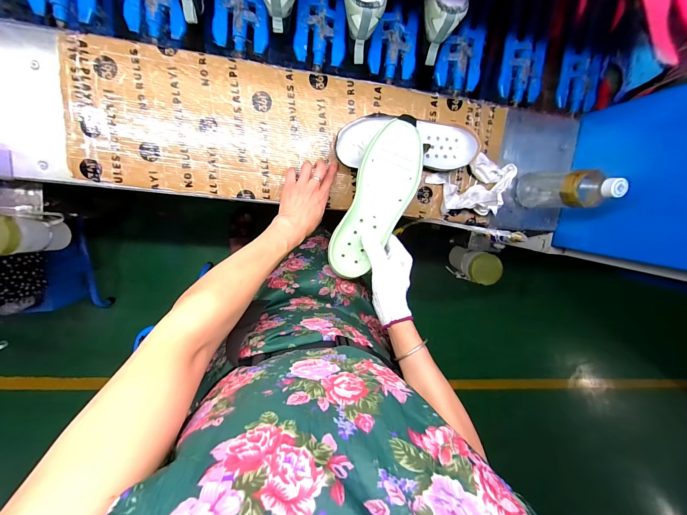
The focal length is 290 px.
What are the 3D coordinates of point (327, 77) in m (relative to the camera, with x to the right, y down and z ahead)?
(-0.028, -0.319, 0.519)

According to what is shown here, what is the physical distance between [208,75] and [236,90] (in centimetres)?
4.8

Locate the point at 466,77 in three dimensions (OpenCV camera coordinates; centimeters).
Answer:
(24.6, -36.2, 58.7)

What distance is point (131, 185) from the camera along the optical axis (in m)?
0.514

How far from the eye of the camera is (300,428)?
7.40 inches

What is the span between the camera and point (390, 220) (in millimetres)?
478

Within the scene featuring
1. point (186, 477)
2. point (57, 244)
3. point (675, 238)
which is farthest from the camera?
point (57, 244)

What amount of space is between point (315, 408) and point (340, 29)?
0.632m

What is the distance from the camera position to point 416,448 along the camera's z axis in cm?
19.7

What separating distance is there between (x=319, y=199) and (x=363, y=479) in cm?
40.4

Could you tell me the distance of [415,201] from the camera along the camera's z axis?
1.940ft

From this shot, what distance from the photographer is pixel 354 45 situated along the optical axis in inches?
20.24

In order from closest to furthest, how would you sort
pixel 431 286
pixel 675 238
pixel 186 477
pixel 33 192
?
pixel 186 477
pixel 675 238
pixel 33 192
pixel 431 286

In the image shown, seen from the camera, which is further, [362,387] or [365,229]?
[365,229]

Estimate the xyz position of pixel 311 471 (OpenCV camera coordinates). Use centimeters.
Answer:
(-1.8, 11.9, 16.2)

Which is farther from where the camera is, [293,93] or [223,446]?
[293,93]

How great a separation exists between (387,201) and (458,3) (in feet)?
1.099

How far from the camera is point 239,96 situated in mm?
506

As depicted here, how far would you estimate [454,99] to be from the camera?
21.86 inches

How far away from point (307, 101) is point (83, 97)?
0.363 metres

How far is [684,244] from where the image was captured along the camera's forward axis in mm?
450

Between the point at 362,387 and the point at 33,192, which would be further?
the point at 33,192

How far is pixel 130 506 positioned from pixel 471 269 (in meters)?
0.686
